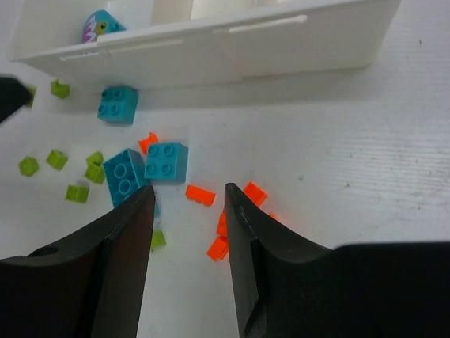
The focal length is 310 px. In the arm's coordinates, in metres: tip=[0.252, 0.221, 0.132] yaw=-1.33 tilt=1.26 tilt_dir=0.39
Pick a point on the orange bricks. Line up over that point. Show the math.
Orange bricks: pixel (200, 194)
Going straight down, the gripper lands at: (254, 218)
Error right in the image ≈ -0.041 m
Error up in the image ≈ 0.021 m
Image right, in the arm's axes = (cos(yaw), sin(yaw)) = (cos(-1.33), sin(-1.33)) = (0.238, -0.971)
Image up, in the arm's axes = (-sin(yaw), cos(yaw)) = (0.971, 0.238)
Move = error right × image right + error up × image up = -0.041 × (0.238, -0.971) + 0.021 × (0.971, 0.238) = (0.011, 0.045) m
Target = tip + move = (0.252, 0.221) + (0.011, 0.045) = (0.263, 0.266) m
Length of the move = √(0.011² + 0.045²) = 0.046 m
Lined up before the move (within 0.02 m)? 0.046 ≥ 0.02, so no
